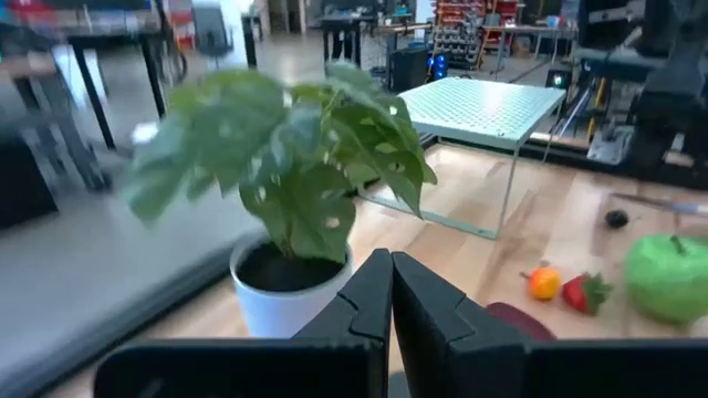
When shrinking the frame from the right edge only, which survives the crop longest, the green apple or the white potted plant?
Answer: the white potted plant
An arrow drawn on the photo from the green apple to the white potted plant points which way horizontally, left or right?
Answer: left
At a constant speed, which of the green apple or the white potted plant would the camera reach sooner if heading straight for it?
Answer: the white potted plant
If I tell someone to run a cable straight from the camera to one object, which needs more cable, the white potted plant or the green apple?
Answer: the green apple
